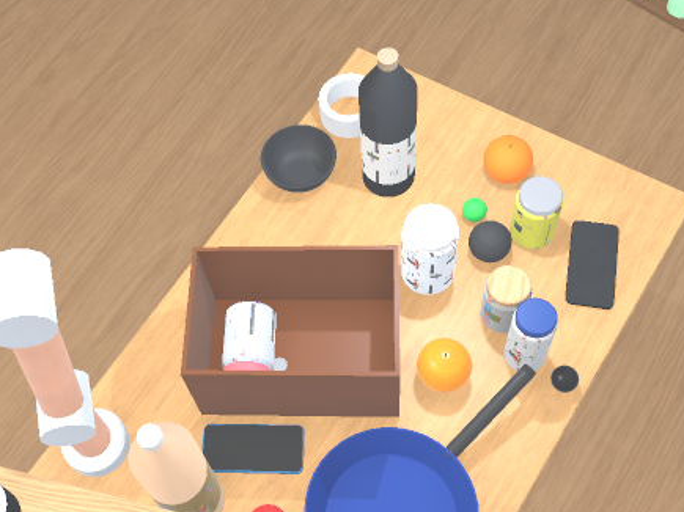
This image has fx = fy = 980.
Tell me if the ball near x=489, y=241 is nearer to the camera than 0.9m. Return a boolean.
False
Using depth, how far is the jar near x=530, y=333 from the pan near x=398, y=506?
Approximately 0.3m.
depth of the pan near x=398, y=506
Estimated at 1.4m.
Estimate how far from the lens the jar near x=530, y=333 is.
Close to 1.4m.
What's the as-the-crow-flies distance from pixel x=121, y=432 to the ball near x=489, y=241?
Around 0.6m, point to point.
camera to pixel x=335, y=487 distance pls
Close to 1.4m.
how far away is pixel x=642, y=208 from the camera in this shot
The camera is 1.6m from pixel x=642, y=208.
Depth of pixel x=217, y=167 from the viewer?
2.8m.
